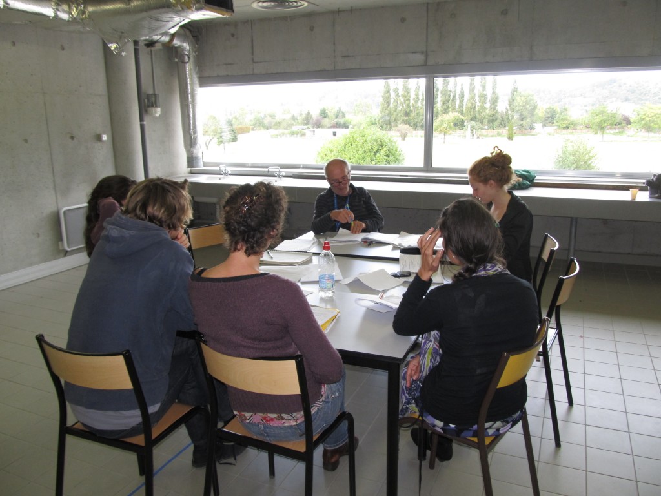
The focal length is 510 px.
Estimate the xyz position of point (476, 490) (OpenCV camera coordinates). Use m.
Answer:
(0.57, 0.95, 2.00)

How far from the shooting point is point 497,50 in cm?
511

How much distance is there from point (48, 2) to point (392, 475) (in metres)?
3.93

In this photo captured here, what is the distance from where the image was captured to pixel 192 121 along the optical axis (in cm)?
639

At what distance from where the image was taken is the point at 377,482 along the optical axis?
2.06m

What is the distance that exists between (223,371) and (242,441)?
0.29m

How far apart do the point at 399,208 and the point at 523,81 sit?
1815 millimetres

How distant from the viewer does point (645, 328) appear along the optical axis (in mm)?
3471

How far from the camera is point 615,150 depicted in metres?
5.10

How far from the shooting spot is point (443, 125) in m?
5.65

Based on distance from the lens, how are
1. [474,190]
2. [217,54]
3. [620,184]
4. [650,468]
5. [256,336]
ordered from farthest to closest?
[217,54]
[620,184]
[474,190]
[650,468]
[256,336]

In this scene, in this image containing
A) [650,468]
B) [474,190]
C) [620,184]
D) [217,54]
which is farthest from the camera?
[217,54]

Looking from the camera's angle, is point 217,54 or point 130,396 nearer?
point 130,396

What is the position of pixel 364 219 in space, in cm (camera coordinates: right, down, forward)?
(25, -21, 373)

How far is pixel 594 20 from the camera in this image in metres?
4.75

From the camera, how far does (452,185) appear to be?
534cm

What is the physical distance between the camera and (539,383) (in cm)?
276

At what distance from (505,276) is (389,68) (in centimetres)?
446

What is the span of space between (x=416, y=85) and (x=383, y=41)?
1.94ft

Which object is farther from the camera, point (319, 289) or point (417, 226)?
point (417, 226)

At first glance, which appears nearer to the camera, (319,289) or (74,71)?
(319,289)

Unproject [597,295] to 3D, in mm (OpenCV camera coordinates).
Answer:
(2166, 385, 4129)

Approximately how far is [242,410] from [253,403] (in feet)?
0.23
